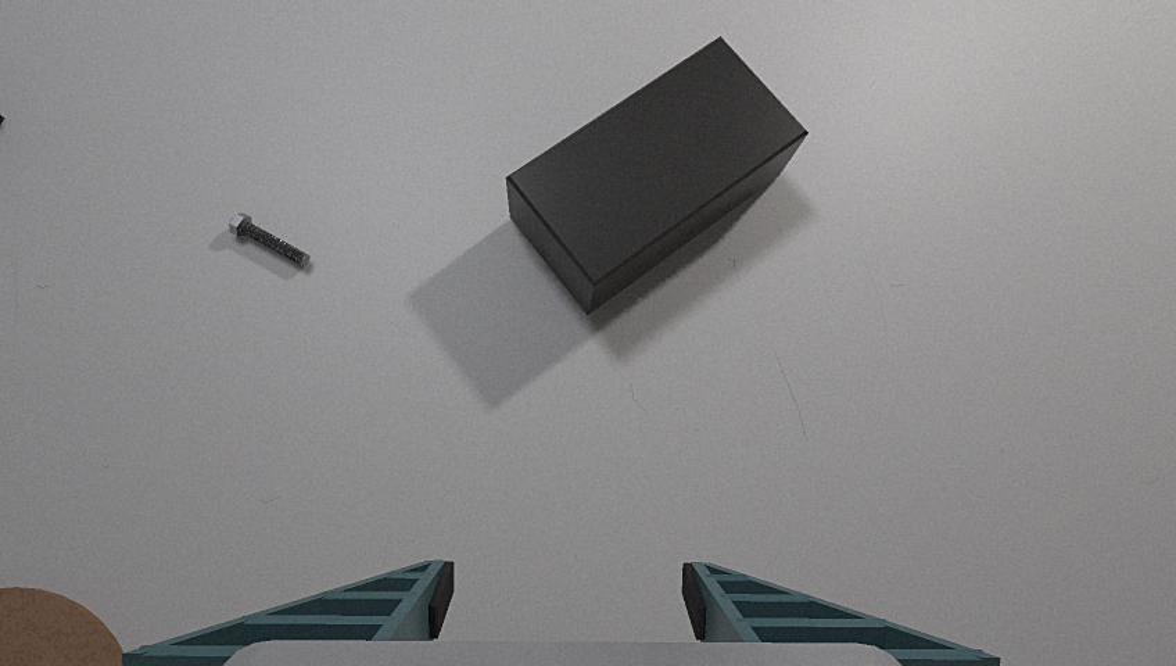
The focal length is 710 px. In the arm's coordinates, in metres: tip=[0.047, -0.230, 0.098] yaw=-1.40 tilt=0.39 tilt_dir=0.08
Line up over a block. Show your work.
Block: at (652, 172)
Spot straight below the gripper: (556, 550)
Offset right in the picture ≈ 0.031 m
Offset up in the picture ≈ 0.126 m
Picture right, in the arm's axes = (cos(yaw), sin(yaw)) = (cos(-1.40), sin(-1.40)) = (0.170, -0.985)
Picture up, in the arm's axes = (-sin(yaw), cos(yaw)) = (0.985, 0.170)
Move = offset right × picture right + offset up × picture up = 0.031 × (0.170, -0.985) + 0.126 × (0.985, 0.170) = (0.129, -0.009) m
New position = tip + move = (0.047, -0.230) + (0.129, -0.009) = (0.176, -0.239) m
Distance to move = √(0.129² + (-0.009)²) = 0.129 m
Already lined up (within 0.02 m)? 0.129 ≥ 0.02, so no
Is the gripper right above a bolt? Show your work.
Bolt: at (265, 237)
Spot straight below the gripper: (556, 550)
Offset right in the picture ≈ -0.109 m
Offset up in the picture ≈ 0.109 m
Picture right, in the arm's axes = (cos(yaw), sin(yaw)) = (cos(-1.40), sin(-1.40)) = (0.170, -0.985)
Picture up, in the arm's axes = (-sin(yaw), cos(yaw)) = (0.985, 0.170)
Move = offset right × picture right + offset up × picture up = -0.109 × (0.170, -0.985) + 0.109 × (0.985, 0.170) = (0.089, 0.126) m
New position = tip + move = (0.047, -0.230) + (0.089, 0.126) = (0.136, -0.104) m
Distance to move = √(0.089² + 0.126²) = 0.154 m
Lined up (within 0.02 m)? 0.154 ≥ 0.02, so no
